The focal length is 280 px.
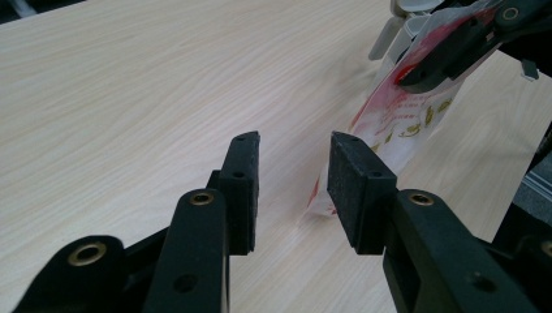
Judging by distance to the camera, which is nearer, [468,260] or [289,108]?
[468,260]

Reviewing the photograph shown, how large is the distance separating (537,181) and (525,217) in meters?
0.994

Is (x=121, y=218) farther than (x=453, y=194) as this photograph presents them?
No

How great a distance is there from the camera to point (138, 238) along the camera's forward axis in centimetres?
23.9

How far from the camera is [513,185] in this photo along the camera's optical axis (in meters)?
0.322

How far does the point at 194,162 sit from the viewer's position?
286 mm

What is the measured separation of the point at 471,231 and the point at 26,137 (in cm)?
45.6

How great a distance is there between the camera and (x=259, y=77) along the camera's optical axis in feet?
1.204

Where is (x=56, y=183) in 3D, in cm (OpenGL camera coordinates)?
(-19.9, -2.5, -25.6)

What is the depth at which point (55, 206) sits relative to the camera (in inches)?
9.61

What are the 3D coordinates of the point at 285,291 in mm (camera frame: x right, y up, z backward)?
(9, -111, -231)

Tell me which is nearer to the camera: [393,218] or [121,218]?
[393,218]

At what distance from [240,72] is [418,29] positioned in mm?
211

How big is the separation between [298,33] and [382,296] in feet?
1.213

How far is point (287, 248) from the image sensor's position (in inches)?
9.85

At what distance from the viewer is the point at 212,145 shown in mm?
300

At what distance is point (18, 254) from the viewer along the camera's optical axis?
22.1 centimetres

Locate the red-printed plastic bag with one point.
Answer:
[396,124]
